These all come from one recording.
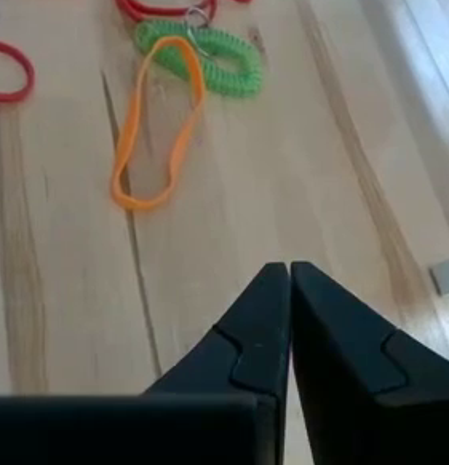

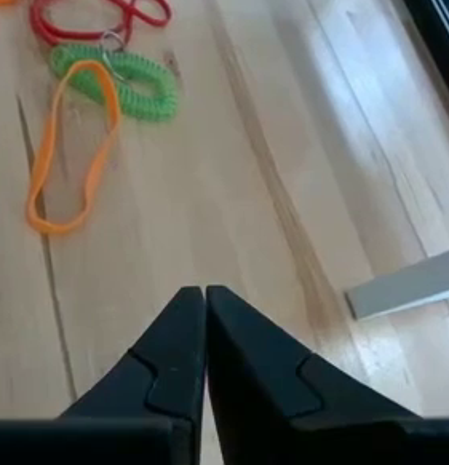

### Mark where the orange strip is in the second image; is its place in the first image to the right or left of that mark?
Right

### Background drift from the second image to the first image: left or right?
Right

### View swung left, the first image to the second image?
No

